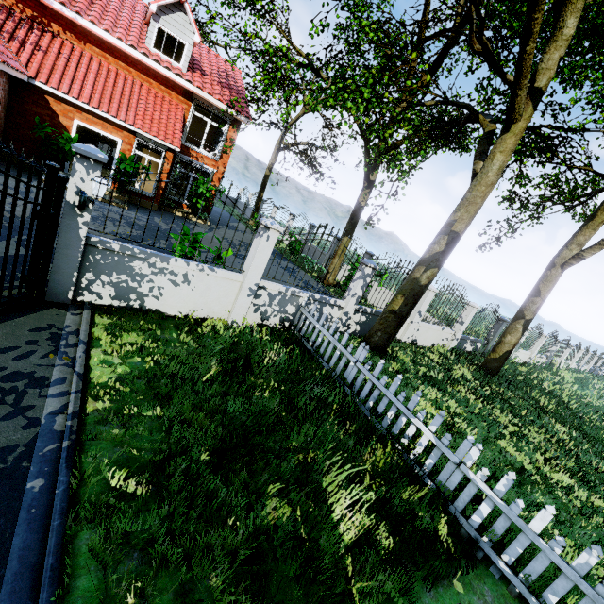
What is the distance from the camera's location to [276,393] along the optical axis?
5.12m

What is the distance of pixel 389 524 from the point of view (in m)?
3.85

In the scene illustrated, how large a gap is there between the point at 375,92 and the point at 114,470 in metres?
10.5

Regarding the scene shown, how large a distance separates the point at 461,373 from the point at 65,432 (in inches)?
419

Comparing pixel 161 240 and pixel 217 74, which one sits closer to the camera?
pixel 161 240

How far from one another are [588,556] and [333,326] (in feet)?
15.8

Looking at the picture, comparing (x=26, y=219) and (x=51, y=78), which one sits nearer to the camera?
(x=26, y=219)

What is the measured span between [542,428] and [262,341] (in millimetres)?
8133

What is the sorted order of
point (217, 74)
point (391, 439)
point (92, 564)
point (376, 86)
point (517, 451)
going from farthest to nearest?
point (217, 74) → point (376, 86) → point (517, 451) → point (391, 439) → point (92, 564)

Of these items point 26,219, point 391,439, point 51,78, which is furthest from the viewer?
point 51,78

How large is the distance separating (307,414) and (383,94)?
900 cm

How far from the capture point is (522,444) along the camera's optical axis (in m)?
7.03

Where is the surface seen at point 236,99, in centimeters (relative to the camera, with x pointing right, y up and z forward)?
(-260, 804, 1199)

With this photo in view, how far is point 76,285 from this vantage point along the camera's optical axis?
210 inches

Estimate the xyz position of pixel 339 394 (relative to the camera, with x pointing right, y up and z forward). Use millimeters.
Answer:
(778, -1921, 6305)

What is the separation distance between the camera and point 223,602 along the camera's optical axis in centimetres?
240

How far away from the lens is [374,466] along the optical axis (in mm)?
4332

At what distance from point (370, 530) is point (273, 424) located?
182 cm

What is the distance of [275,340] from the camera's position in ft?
22.4

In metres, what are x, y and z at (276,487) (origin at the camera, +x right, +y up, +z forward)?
(-0.29, -2.09, 3.40)

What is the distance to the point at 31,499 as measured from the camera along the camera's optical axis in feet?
8.43

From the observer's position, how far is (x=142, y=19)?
15375 millimetres

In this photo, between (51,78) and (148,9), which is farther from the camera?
(148,9)
